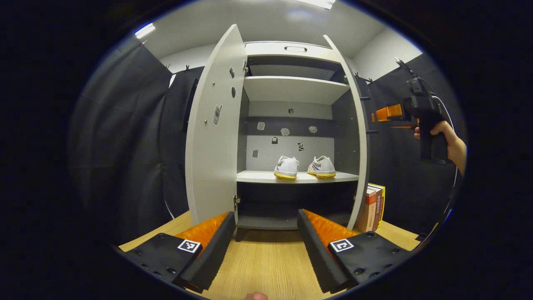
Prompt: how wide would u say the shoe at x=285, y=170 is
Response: 0.070 m

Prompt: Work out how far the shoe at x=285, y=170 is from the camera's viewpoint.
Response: 0.417 m

